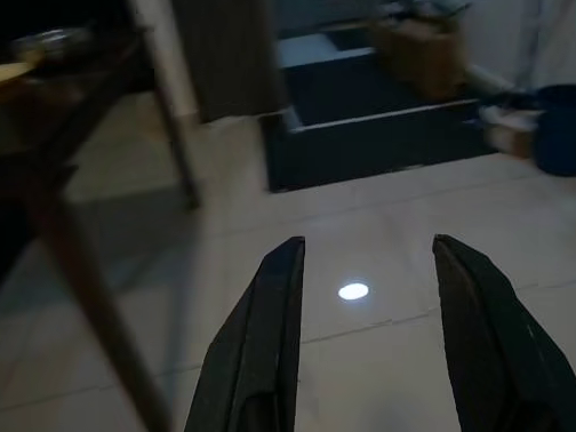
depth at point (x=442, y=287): 11.2 centimetres
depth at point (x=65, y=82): 92.1 centimetres
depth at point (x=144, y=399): 91.8 centimetres
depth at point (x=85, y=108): 84.1 centimetres
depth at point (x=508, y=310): 7.6 centimetres
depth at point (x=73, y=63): 105.3 centimetres
